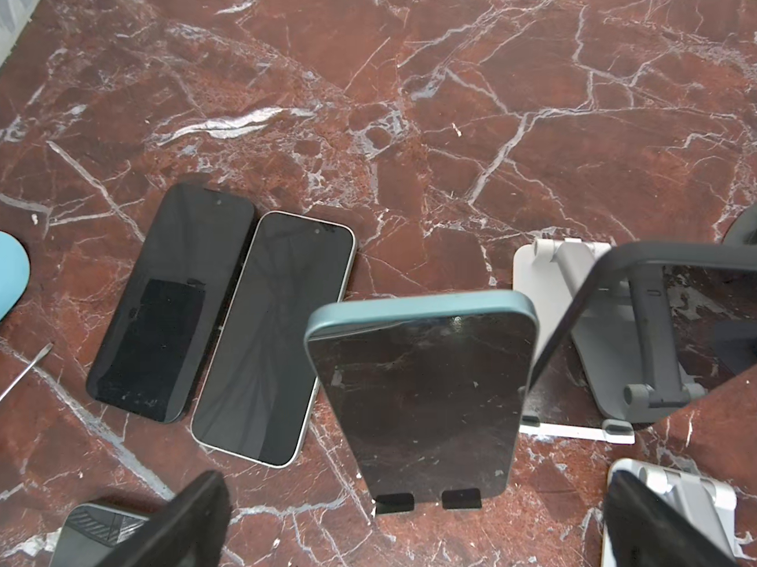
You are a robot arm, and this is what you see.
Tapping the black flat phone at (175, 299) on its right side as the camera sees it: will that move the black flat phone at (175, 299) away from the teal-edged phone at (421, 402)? yes
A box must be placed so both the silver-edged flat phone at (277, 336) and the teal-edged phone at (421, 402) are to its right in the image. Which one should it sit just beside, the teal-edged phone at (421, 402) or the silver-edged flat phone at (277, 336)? the silver-edged flat phone
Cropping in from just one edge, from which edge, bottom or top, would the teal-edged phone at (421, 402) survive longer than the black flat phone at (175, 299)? top
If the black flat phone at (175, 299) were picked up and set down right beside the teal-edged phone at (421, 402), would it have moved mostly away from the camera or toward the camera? toward the camera
